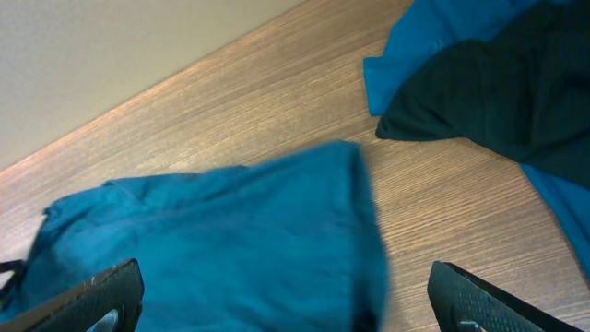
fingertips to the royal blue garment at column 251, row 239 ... 252 mm
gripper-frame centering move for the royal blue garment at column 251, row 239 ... left by 48 mm, down by 145 mm
